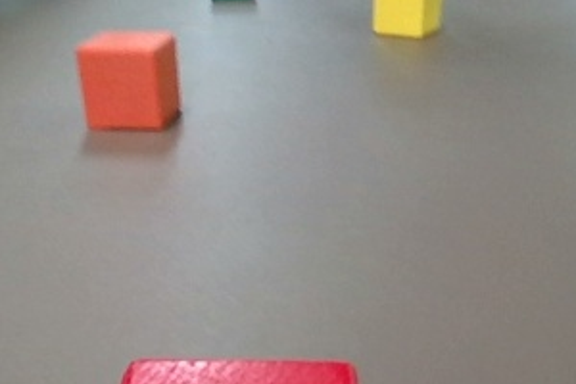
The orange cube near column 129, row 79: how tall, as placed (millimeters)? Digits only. 50
